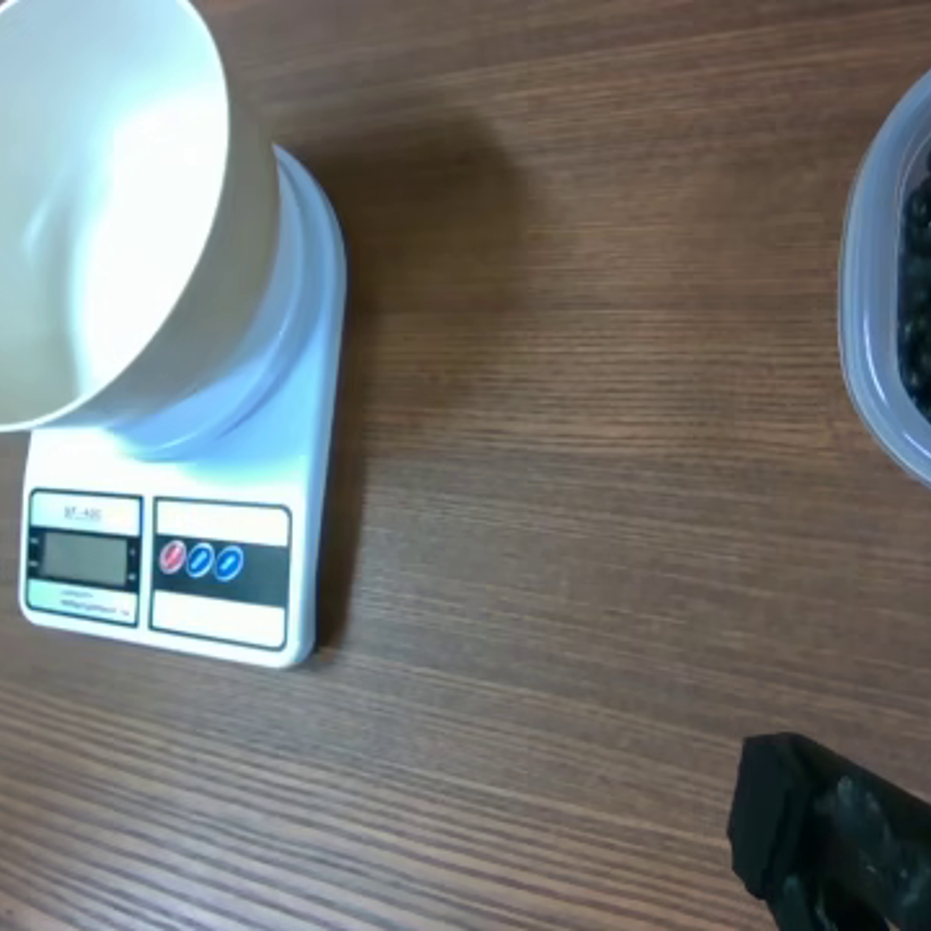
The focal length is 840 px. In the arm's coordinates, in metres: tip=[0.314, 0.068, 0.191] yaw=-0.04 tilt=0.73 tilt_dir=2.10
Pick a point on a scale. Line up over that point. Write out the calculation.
Scale: pixel (169, 495)
Where the gripper would land: (623, 666)
Offset right in the image: about -0.174 m
Offset up in the image: about 0.063 m
Image right, in the arm's axes = (cos(yaw), sin(yaw)) = (cos(-0.04), sin(-0.04)) = (0.999, -0.040)
Image up, in the arm's axes = (-sin(yaw), cos(yaw)) = (0.040, 0.999)
Move = offset right * image right + offset up * image up = -0.174 * (0.999, -0.040) + 0.063 * (0.040, 0.999) = (-0.171, 0.070) m
Goal = tip + move = (0.314, 0.068) + (-0.171, 0.070) = (0.143, 0.138) m
Distance to move = sqrt((-0.171)^2 + 0.070^2) = 0.185 m
Lined up before moving (within 0.02 m)? 0.185 >= 0.02, so no
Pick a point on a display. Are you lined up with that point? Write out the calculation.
Display: pixel (84, 557)
Where the gripper would land: (623, 666)
Offset right in the image: about -0.223 m
Offset up in the image: about 0.038 m
Image right, in the arm's axes = (cos(yaw), sin(yaw)) = (cos(-0.04), sin(-0.04)) = (0.999, -0.040)
Image up, in the arm's axes = (-sin(yaw), cos(yaw)) = (0.040, 0.999)
Move = offset right * image right + offset up * image up = -0.223 * (0.999, -0.040) + 0.038 * (0.040, 0.999) = (-0.221, 0.047) m
Goal = tip + move = (0.314, 0.068) + (-0.221, 0.047) = (0.093, 0.115) m
Distance to move = sqrt((-0.221)^2 + 0.047^2) = 0.226 m
Lined up (within 0.02 m)? 0.226 >= 0.02, so no
